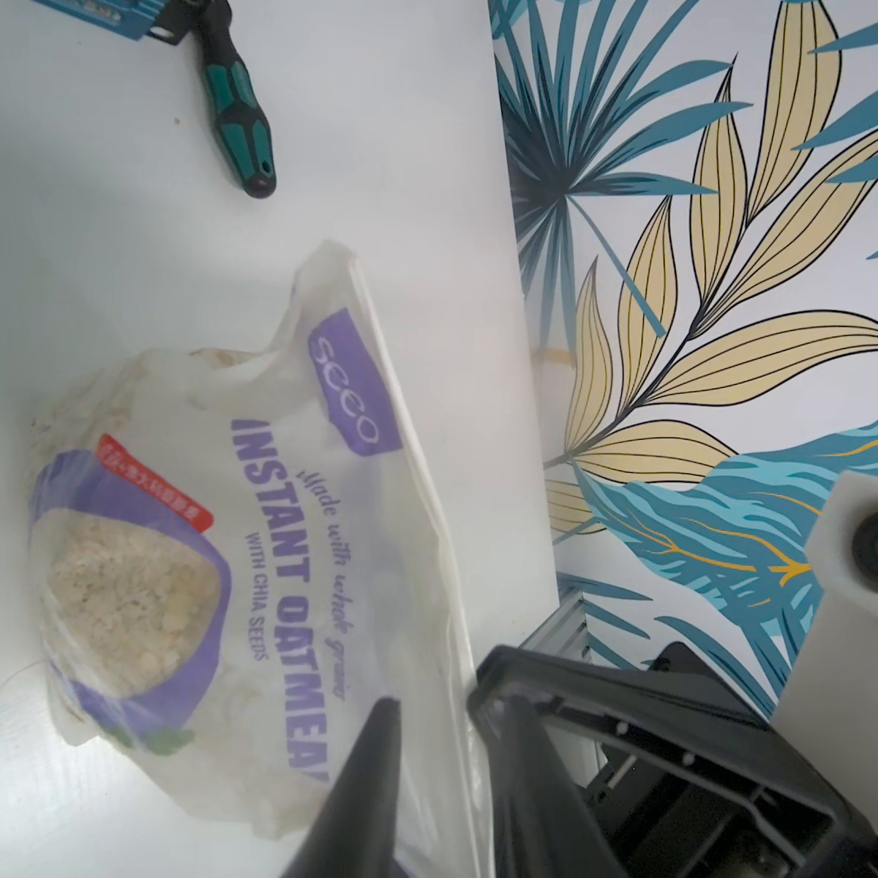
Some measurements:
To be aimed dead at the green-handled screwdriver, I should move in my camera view up.
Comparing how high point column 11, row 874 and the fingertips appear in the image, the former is lower.
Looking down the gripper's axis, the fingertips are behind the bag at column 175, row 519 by 47 mm.
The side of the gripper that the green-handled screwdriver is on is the left.
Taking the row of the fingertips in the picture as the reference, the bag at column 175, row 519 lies above it.
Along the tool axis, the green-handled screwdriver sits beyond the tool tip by 259 mm.
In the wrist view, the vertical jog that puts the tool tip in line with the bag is 9 mm up.
